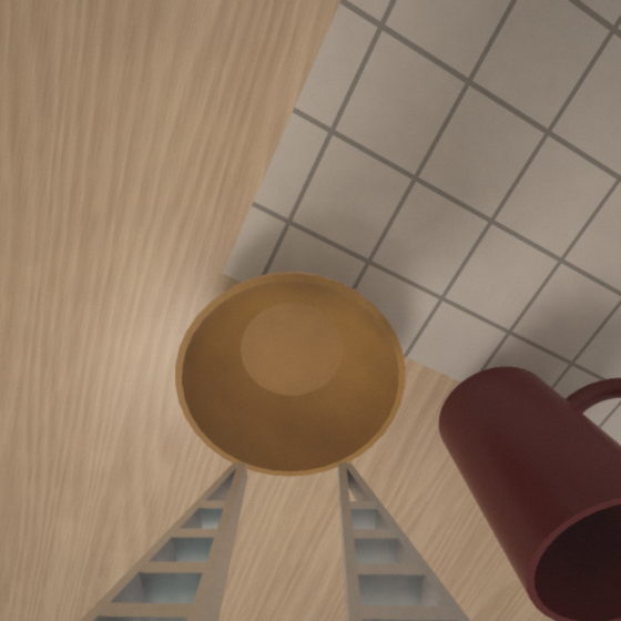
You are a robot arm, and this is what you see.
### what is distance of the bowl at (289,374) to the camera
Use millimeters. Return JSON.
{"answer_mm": 206}

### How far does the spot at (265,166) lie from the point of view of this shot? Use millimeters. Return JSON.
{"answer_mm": 175}

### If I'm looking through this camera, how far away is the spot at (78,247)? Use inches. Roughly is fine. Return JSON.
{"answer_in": 7}

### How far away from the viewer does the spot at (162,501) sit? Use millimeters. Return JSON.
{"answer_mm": 239}

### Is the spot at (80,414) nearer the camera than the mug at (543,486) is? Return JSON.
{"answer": false}

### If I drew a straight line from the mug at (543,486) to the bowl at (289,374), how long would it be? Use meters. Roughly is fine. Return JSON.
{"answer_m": 0.12}

